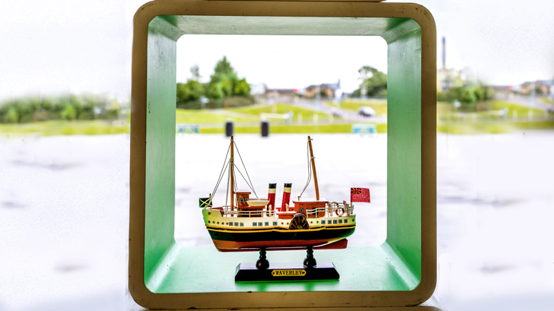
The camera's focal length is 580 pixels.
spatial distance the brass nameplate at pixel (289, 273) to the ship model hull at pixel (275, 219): 0.055 m
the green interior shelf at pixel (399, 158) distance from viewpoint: 0.623 m
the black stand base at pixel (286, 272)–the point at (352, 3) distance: 0.265 m
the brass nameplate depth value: 0.568 m
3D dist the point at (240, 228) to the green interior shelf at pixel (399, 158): 0.191 m
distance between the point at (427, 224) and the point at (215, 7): 0.281 m
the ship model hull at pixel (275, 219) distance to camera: 0.565 m
